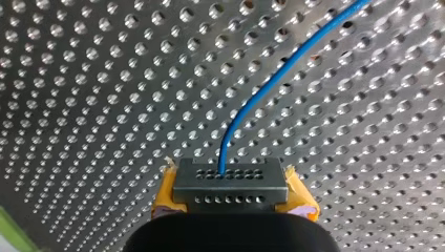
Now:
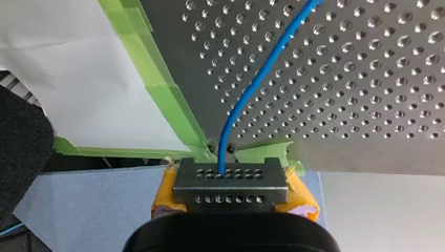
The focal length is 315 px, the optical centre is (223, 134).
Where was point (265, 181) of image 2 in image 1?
on the gripper
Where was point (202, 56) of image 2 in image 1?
[16, 189]
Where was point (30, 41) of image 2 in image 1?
out of view
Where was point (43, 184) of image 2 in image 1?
out of view
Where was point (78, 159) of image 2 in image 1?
out of view
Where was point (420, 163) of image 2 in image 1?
out of view
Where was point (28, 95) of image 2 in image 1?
out of view
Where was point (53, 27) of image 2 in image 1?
out of view
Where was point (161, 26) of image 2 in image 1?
out of view
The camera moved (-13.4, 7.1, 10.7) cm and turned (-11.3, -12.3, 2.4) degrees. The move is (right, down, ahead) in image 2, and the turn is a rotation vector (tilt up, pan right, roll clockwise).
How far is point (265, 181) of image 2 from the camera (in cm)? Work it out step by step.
Same point in image 1: it moves with the camera, so can't triangulate
Estimated depth ≈ 11.2 cm
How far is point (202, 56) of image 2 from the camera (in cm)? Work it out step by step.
Same point in image 1: (16, 189)
Lens distortion: small
With the camera's turn undone = (16, 189) rotated by (11.3, 12.3, -2.4) degrees = (105, 130)
Shift in x = 105 - 202 = -97 px
Pixels from centre = 105 - 223 = -118 px
Depth = (focal length · move right - pixels from centre · move ahead) / shift = (315 · (-13.4) - (-118) · 10.7) / (-97) = (-4221 - (-1262.6)) / (-97) = -2958.4 / (-97) = 30.5 cm
